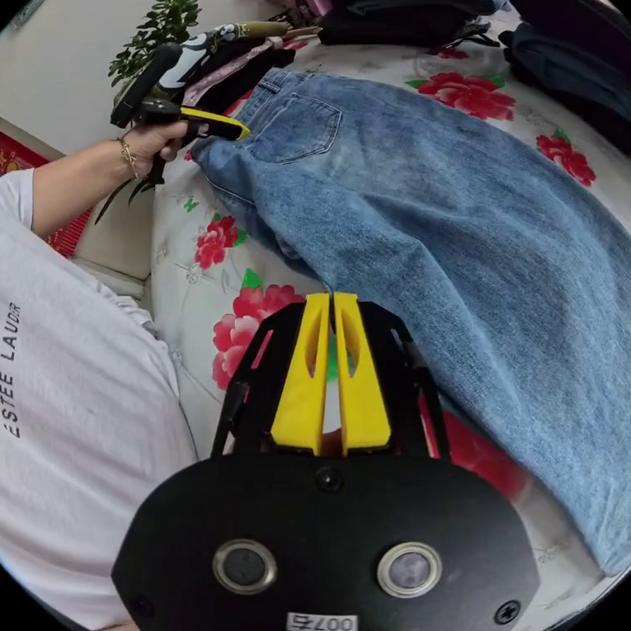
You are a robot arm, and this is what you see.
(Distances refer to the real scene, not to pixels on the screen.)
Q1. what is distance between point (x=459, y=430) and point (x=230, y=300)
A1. About 25.2 centimeters.

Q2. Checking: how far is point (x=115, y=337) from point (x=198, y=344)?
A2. It comes to 11.3 centimeters.

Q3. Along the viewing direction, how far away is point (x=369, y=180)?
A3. Around 18.1 centimeters.

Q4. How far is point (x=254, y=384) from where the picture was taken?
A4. I'd say 7.6 centimeters.

